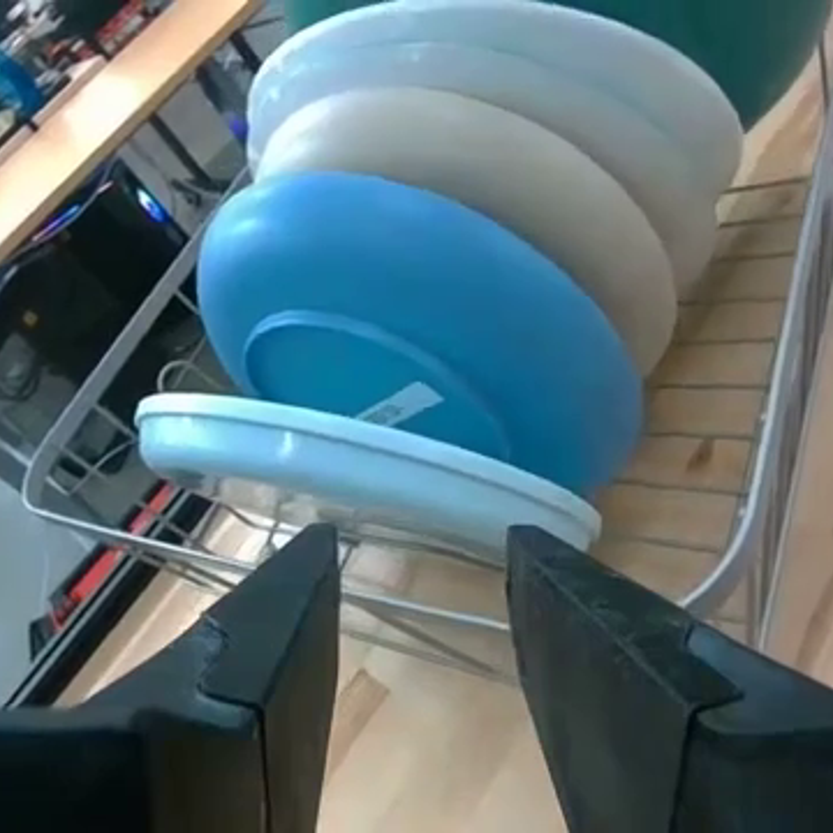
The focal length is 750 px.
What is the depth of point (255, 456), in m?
0.228
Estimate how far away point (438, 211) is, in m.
0.236
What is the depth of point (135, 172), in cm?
263.5
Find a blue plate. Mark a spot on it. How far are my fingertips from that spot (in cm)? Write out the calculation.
Where the fingertips would meet: pixel (426, 555), depth ~ 11.0 cm
Blue plate: pixel (392, 315), depth ~ 24.7 cm
Forward = object depth - fingertip depth = 24.7 - 11.0 = 13.7 cm
Right of the fingertips ~ 0.2 cm
Down from the fingertips ~ -5.5 cm
Straight-line distance = sqrt(forward**2 + right**2 + down**2) = sqrt(13.7**2 + 0.2**2 + (-5.5)**2) = 14.8 cm
